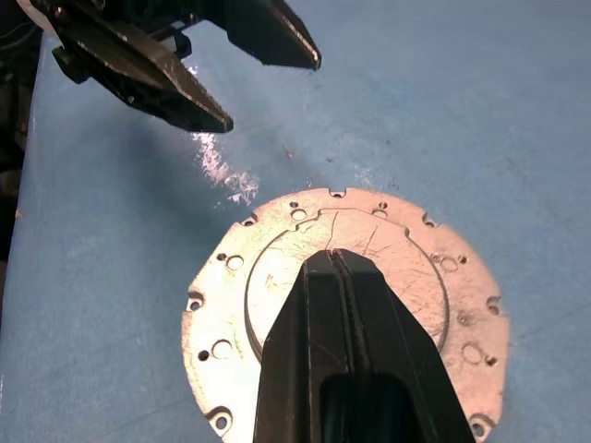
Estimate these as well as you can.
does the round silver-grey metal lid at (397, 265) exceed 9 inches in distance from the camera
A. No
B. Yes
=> A.
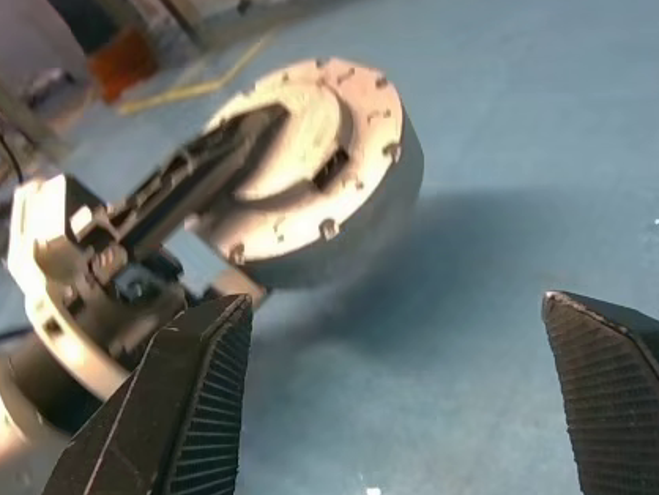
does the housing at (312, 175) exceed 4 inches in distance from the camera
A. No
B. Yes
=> B.
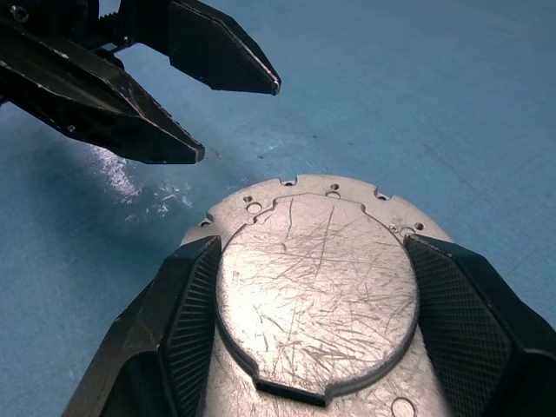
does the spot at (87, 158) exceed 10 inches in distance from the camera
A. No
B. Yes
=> A.
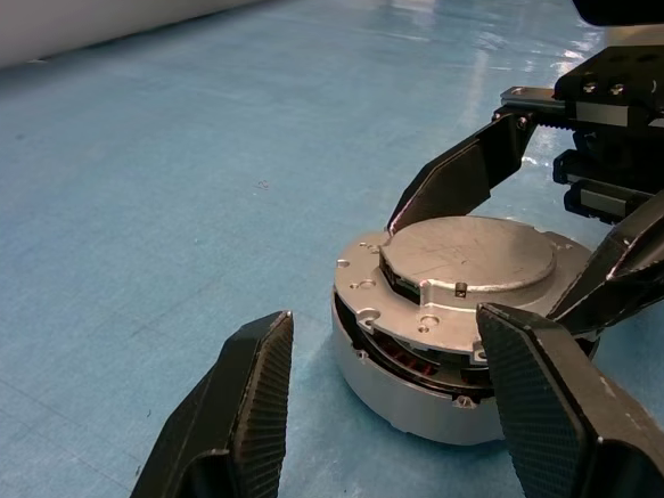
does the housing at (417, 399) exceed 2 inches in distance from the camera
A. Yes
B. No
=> A.
